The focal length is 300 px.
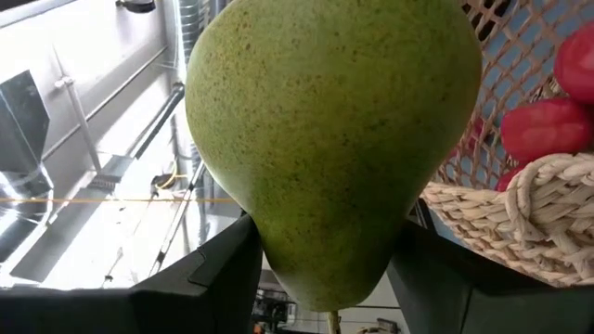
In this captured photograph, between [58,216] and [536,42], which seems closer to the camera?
[536,42]

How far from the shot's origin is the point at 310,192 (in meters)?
0.070

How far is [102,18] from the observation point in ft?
9.779

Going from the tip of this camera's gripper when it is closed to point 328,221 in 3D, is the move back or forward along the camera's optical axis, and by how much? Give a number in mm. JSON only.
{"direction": "back", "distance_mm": 35}

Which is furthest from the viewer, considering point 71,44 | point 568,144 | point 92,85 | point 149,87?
point 149,87

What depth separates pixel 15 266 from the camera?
2418 mm

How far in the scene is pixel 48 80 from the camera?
2.520 m

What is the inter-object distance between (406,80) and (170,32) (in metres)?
4.960

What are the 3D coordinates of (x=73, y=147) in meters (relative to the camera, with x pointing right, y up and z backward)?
(-2.214, 0.224, -2.916)

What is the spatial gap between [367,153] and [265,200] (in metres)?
0.028

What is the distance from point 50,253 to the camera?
266.2 cm

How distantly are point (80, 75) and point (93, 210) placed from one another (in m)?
1.331

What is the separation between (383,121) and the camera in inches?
2.44

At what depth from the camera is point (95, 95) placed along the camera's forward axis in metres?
3.117

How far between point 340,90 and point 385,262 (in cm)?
5.4

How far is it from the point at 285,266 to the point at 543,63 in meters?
0.414

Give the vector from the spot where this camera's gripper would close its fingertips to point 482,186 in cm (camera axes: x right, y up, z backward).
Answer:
(22.4, -0.2, -27.2)

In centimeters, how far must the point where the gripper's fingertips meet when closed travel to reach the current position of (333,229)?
3.4

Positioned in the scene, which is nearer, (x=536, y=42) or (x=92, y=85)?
(x=536, y=42)

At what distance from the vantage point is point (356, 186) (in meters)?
0.069

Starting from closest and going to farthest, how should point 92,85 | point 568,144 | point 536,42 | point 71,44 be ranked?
1. point 568,144
2. point 536,42
3. point 71,44
4. point 92,85

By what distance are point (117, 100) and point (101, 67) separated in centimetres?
45.1

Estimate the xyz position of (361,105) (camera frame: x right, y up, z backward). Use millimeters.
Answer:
(13, 13, -61)

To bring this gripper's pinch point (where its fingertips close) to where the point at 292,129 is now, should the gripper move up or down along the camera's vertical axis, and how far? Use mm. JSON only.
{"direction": "up", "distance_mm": 28}

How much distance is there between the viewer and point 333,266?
0.270 ft

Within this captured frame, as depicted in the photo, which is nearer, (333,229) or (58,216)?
(333,229)

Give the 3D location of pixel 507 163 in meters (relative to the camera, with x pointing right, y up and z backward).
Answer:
(0.266, 0.008, -0.381)
